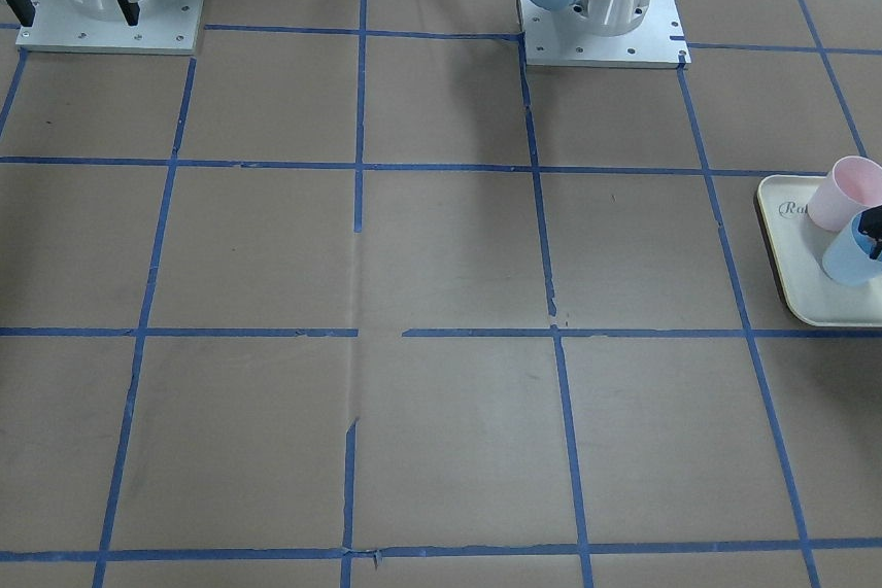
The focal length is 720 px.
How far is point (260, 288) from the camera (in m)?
0.873
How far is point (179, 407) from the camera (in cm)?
80.0
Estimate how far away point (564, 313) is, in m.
0.875
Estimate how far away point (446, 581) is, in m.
0.724
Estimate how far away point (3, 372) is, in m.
0.809
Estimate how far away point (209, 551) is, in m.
0.730
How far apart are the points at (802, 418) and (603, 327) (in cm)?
24.4
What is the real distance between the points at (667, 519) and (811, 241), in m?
0.425
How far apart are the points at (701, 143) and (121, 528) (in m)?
0.877
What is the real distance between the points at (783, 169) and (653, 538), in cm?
53.9
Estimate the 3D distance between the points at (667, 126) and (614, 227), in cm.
20.1
